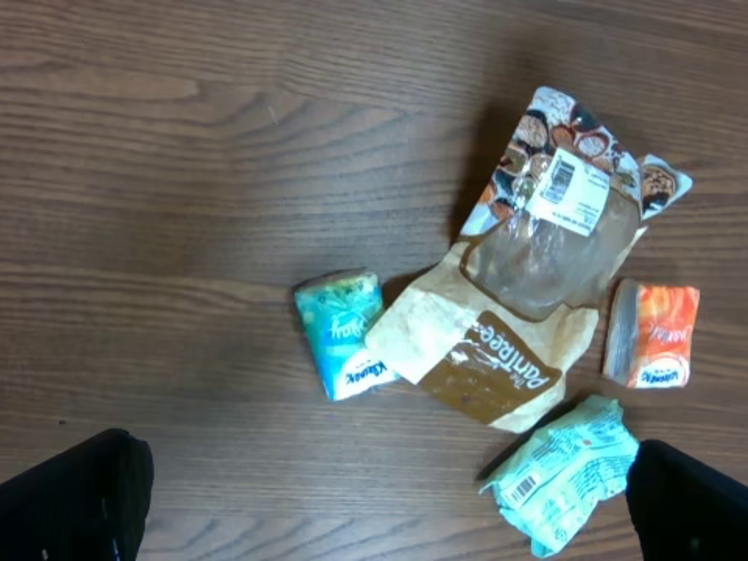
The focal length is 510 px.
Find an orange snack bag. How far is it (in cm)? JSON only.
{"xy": [652, 324], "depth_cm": 35.1}
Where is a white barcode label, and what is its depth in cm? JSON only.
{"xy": [568, 200], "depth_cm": 29.6}
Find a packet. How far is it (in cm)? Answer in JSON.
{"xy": [564, 472], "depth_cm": 35.9}
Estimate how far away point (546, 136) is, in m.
0.281
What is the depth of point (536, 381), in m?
0.315
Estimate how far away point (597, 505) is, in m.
0.393
